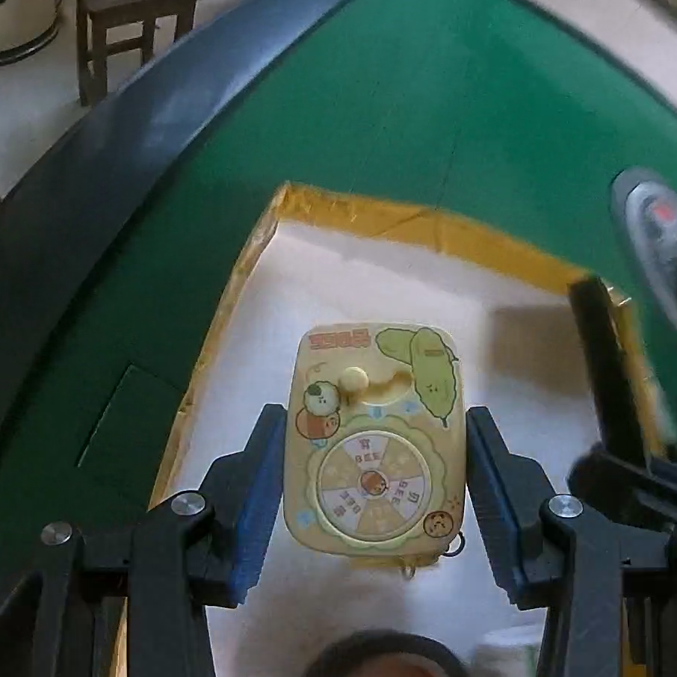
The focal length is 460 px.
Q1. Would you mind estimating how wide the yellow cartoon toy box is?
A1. 4.1 centimetres

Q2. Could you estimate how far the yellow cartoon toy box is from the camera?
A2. 10.0 centimetres

